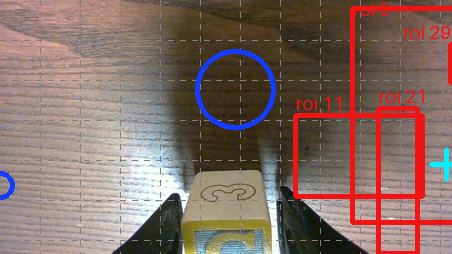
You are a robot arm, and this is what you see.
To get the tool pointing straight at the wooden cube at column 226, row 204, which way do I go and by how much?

right by 0.0 inches, up by 0.5 inches

